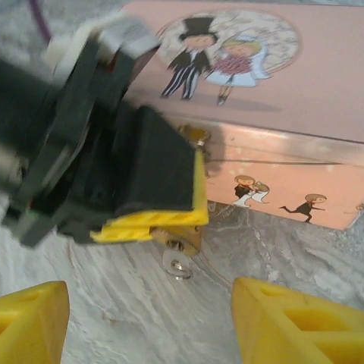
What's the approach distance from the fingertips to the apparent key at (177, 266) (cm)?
~10.0 centimeters

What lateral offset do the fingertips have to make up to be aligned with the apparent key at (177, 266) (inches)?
0.8 inches right

